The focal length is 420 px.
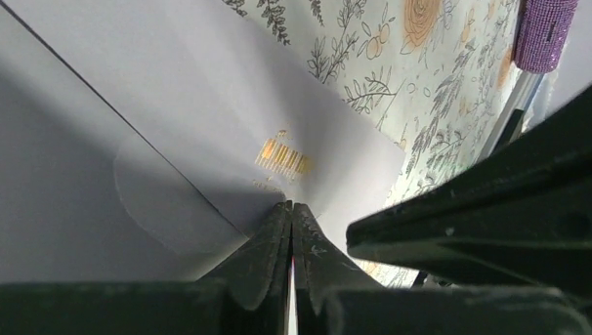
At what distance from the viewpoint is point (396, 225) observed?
0.485 ft

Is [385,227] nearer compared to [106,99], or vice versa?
[106,99]

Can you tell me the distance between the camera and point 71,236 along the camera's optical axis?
3.63 inches

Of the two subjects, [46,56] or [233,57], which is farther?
[233,57]

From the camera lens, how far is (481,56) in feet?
0.995

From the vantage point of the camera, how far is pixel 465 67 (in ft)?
0.922

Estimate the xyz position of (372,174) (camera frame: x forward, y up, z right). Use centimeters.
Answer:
(21.2, -0.3, 3.9)

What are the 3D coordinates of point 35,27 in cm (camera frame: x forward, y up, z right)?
(7.4, 2.5, -4.6)

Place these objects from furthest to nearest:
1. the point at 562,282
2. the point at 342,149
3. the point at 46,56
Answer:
the point at 342,149 > the point at 562,282 > the point at 46,56

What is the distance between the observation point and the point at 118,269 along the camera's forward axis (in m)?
0.105

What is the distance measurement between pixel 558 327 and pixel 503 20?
0.345 m

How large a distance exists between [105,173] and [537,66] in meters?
0.398

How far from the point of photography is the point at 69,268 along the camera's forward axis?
0.310ft

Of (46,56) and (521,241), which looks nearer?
(46,56)

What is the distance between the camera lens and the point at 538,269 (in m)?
0.138

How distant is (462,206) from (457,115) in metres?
0.189

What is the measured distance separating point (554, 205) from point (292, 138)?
0.267 feet

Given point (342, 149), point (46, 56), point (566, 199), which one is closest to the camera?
point (46, 56)

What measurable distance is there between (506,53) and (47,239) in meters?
0.380

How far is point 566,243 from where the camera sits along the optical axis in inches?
4.29

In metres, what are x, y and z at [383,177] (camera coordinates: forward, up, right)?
(0.225, -0.005, 0.047)

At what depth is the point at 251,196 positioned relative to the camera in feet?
0.454
